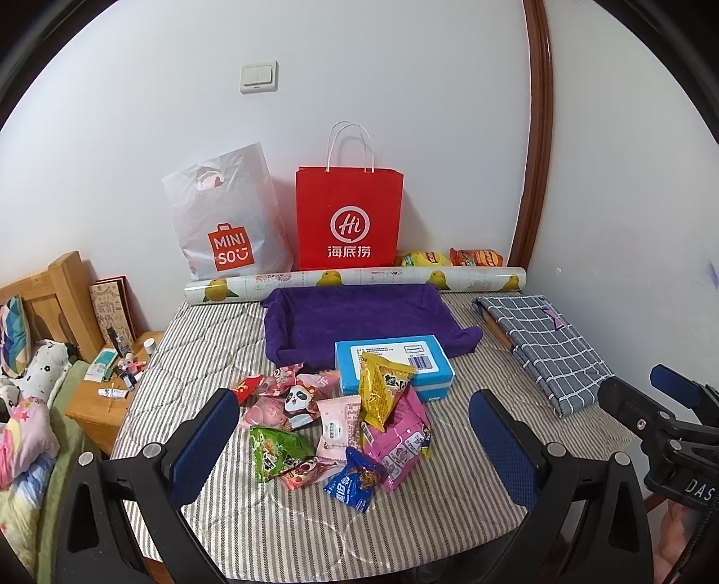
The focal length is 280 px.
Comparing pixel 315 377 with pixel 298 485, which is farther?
pixel 315 377

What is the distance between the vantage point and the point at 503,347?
493mm

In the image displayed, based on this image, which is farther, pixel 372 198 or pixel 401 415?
pixel 372 198

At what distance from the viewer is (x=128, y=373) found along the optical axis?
550 millimetres

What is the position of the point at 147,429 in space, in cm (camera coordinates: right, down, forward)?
(-29.9, 17.0, 28.8)

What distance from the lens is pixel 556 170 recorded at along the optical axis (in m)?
0.581

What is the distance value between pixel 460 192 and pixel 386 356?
0.568 metres

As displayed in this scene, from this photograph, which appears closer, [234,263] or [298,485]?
[298,485]

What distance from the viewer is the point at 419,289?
23.75 inches

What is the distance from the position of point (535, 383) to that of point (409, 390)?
0.896 feet

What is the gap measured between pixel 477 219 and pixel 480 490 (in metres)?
0.724

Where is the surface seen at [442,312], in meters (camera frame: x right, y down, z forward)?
(0.177, 0.002, 0.540)

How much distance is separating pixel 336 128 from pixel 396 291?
418 millimetres

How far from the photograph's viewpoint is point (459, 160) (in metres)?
0.637

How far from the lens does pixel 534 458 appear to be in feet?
0.198

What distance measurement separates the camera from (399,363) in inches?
13.22

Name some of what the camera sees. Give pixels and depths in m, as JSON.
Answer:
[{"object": "folded grey checked fabric", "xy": [548, 333], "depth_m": 0.497}, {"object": "stiff red paper bag", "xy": [348, 220], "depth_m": 0.568}, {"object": "table", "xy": [450, 503], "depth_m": 0.250}, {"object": "long paper roll", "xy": [360, 279], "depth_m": 0.590}, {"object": "yellow pouch", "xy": [382, 391], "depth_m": 0.300}, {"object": "panda-printed wrapper", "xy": [297, 398], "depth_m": 0.324}]

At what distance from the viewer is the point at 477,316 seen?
586 millimetres
